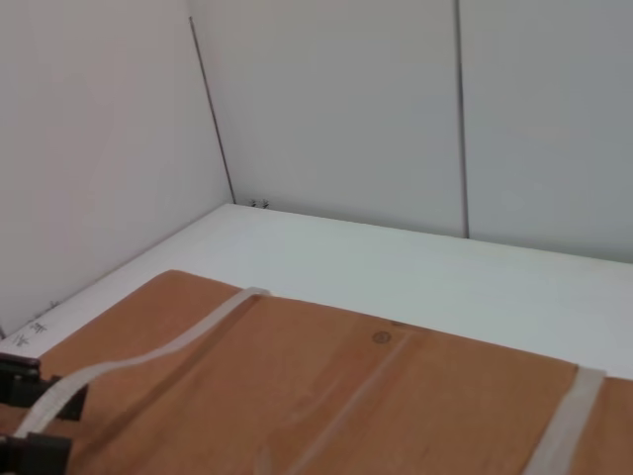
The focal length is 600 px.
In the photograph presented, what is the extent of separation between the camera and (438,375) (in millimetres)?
516

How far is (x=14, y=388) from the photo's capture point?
456mm

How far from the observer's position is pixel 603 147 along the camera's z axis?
0.611m
